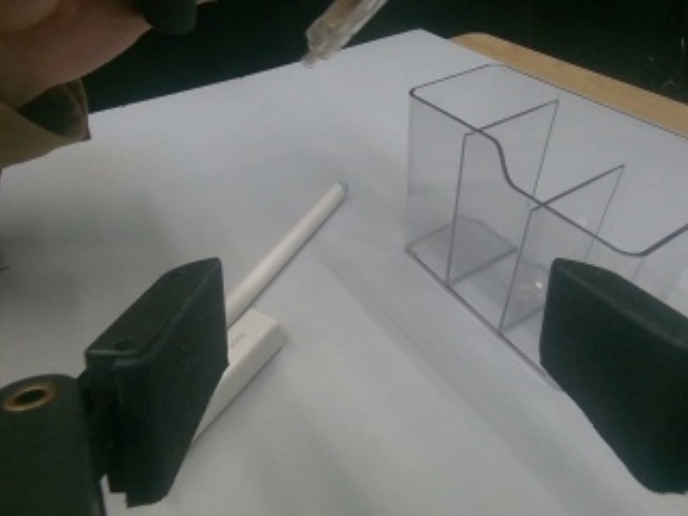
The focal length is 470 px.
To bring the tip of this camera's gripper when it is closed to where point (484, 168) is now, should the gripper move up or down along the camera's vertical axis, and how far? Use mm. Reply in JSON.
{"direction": "up", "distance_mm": 44}

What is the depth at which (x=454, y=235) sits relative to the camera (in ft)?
0.787

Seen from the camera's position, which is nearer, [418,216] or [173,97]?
[418,216]

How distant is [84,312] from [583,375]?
0.266 metres

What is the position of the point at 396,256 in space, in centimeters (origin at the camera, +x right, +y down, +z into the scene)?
(3.2, -0.1, 29.0)

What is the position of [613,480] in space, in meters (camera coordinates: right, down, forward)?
(0.108, 0.089, 0.187)

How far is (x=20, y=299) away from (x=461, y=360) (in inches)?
10.07

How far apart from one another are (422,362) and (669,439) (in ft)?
0.560

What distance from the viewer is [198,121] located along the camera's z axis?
437 millimetres

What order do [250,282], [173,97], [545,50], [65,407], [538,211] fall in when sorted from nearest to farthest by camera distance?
[65,407], [538,211], [250,282], [173,97], [545,50]

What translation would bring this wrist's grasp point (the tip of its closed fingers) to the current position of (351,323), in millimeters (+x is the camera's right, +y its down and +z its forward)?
(-3, 29, 140)

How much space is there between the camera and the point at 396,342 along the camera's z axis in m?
0.241

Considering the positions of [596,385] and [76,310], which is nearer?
[596,385]

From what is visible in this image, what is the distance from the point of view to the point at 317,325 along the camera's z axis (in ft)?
0.827

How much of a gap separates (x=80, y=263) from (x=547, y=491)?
0.943 feet

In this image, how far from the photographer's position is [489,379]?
224 mm

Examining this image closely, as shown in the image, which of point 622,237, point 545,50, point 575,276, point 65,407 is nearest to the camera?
point 65,407

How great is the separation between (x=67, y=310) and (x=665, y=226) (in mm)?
308

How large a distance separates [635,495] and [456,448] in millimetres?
69

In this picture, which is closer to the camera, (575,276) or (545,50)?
(575,276)

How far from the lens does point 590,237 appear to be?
16.6 centimetres

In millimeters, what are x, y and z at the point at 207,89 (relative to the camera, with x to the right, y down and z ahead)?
(-145, -179, 492)

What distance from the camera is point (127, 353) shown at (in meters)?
0.065

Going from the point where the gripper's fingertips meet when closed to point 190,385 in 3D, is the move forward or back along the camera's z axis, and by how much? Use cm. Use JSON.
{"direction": "back", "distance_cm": 3.5}

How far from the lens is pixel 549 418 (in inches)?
8.19

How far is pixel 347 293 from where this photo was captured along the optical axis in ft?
0.883

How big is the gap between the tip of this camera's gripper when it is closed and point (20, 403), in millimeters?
73
